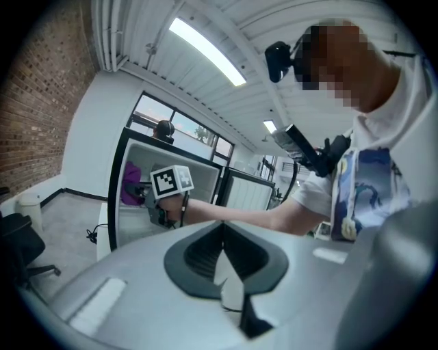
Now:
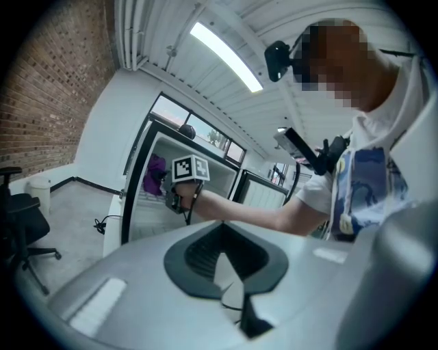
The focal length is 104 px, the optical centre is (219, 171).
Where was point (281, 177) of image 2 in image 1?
[271, 168]
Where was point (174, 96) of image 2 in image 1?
[157, 95]
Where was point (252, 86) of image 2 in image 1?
[235, 80]
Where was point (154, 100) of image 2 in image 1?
[136, 101]
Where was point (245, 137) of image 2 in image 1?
[232, 132]
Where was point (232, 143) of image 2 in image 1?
[219, 139]
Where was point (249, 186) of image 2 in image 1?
[233, 182]
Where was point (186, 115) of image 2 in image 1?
[171, 113]
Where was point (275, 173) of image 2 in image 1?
[264, 165]
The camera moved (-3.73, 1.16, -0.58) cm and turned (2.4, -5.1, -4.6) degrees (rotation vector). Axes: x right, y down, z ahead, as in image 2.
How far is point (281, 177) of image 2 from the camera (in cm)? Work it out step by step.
Same point in image 1: (271, 168)
Lens distortion: too large to triangulate
Depth by eye ~ 388.4 cm
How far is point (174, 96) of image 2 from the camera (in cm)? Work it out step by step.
Same point in image 1: (157, 95)
Lens distortion: too large to triangulate
Depth by eye ~ 198.9 cm
